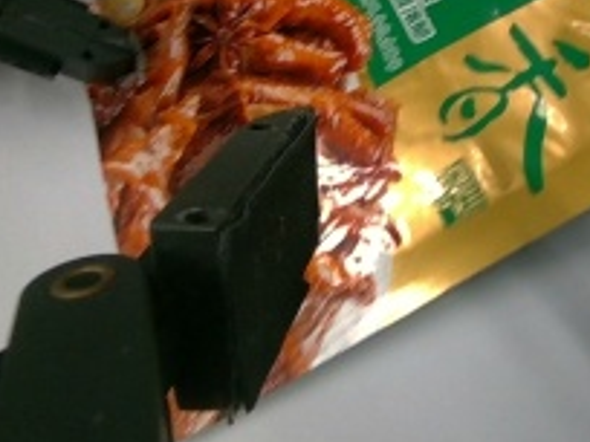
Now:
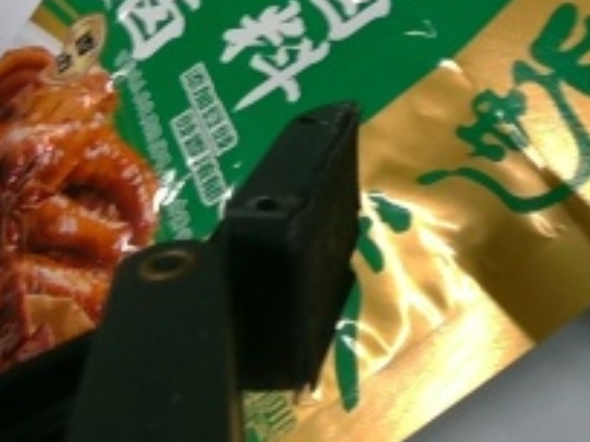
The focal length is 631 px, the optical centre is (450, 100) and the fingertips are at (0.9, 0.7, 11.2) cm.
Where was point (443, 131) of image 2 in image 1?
out of view
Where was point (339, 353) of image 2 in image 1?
[530, 150]
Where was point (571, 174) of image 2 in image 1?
out of view
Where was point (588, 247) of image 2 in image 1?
out of view
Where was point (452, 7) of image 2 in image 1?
out of view
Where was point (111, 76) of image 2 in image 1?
out of view
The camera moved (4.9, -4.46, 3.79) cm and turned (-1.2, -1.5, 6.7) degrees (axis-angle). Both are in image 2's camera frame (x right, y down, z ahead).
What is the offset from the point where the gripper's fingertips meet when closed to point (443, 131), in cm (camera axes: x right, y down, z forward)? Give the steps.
In image 1: out of view, so can't triangulate
Estimated depth ≈ 13.6 cm
Right of the camera = (x - centre x) * depth / focal length = (443 - 450) * 13.6 / 631 = -0.2 cm
Down from the camera = (y - centre y) * depth / focal length = (131 - 100) * 13.6 / 631 = 0.7 cm
From the fingertips = (right, down, depth) - fingertips = (-0.2, 0.7, 13.6) - (0.9, 0.7, 11.2) = (-1.1, 0.0, 2.4) cm
If I closed now, would that point be between the fingertips? no
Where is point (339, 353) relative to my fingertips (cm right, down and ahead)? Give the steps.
In image 1: (530, 150)
Lens distortion: small
Without the rotation = (530, 150) rotated by (1.2, 1.5, -6.7) degrees = (551, 126)
Disparity in y = 126 - 353 = -227 px
Pixels from centre = 126 - 100 = 26 px
Depth = (focal length * move down - pixels from centre * move ahead) / disparity = (631 * (-4.46) - 26 * 3.79) / (-227) = (-2814.26 - 98.54) / (-227) = -2912.8 / (-227) = 12.8 cm
Right of the camera = (x - centre x) * depth / focal length = (339 - 450) * 12.8 / 631 = -2.3 cm
Down from the camera = (y - centre y) * depth / focal length = (353 - 100) * 12.8 / 631 = 5.1 cm
From the fingertips = (right, down, depth) - fingertips = (-2.3, 5.1, 12.8) - (0.9, 0.7, 11.2) = (-3.2, 4.4, 1.6) cm
If I closed now, would that point be between the fingertips? no
